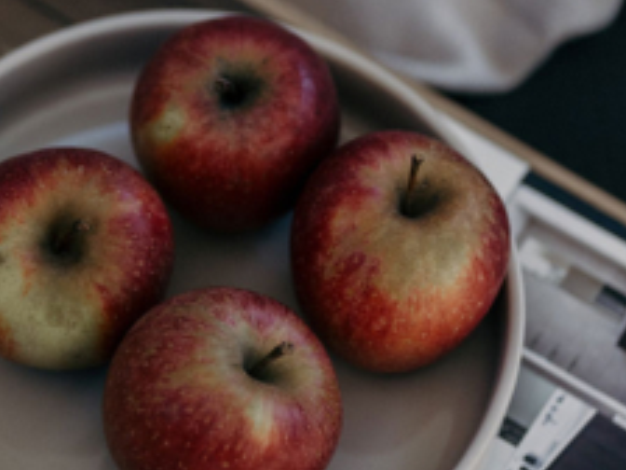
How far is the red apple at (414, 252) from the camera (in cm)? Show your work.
Edges: (396, 131), (396, 374)
Real size ≈ 9.9 cm
Size in pixels = 374 − 131 = 243 px
Focal length ≈ 1460 px
Depth = focal length × real size ÷ size in pixels = 1460 × 9.9 ÷ 243 = 59.5 cm
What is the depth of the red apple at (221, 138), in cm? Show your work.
Edges: (233, 15), (233, 234)
Real size ≈ 9.5 cm
Size in pixels = 234 − 15 = 219 px
Depth = focal length × real size ÷ size in pixels = 1460 × 9.5 ÷ 219 = 63.3 cm
